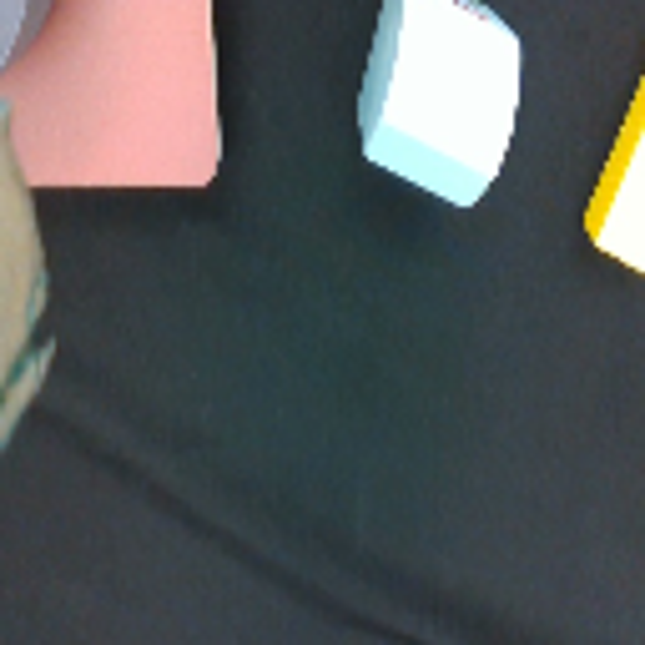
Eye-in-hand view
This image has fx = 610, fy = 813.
Q1. Tell me: the milk at column 440, row 103 or the butter at column 622, row 178, which is nearer the camera?
A: the butter
B: the milk
A1. B

Q2. So which is further, point column 435, row 88 or point column 123, row 370?
A: point column 435, row 88
B: point column 123, row 370
A2. B

Q3. what depth is point column 395, row 289 at
A: 13 in
B: 4 in
C: 6 in
D: 8 in
A3. A

Q4. what is the distance from camera to point column 576, row 536 minus the distance to point column 592, row 93
A: 5 in
B: 7 in
C: 3 in
A4. C

Q5. What's the range from the camera to point column 219, row 254?
A: 20 in
B: 13 in
C: 8 in
D: 33 in
A5. B

